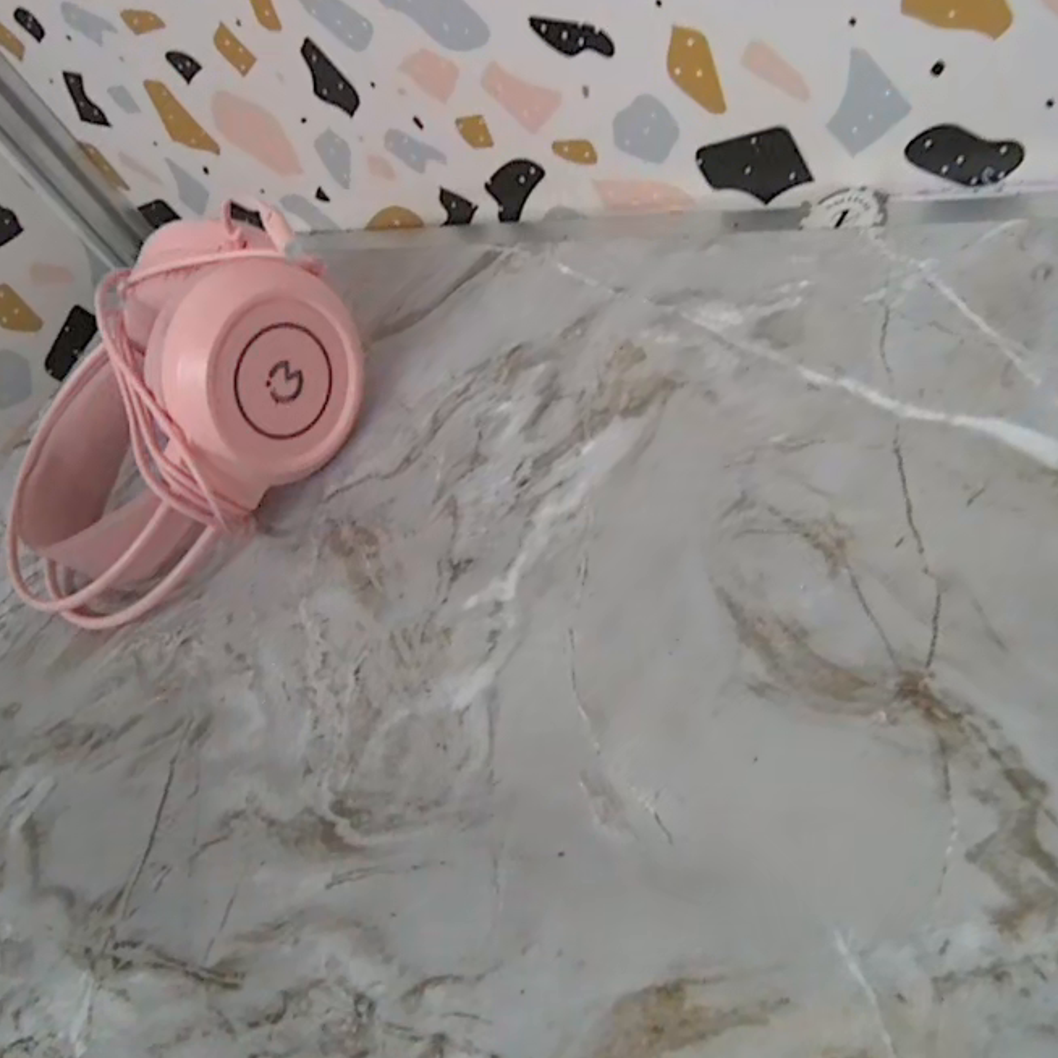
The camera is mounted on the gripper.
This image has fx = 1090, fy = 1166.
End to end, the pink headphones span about 21.4 cm.
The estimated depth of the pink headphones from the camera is 49.8 cm.
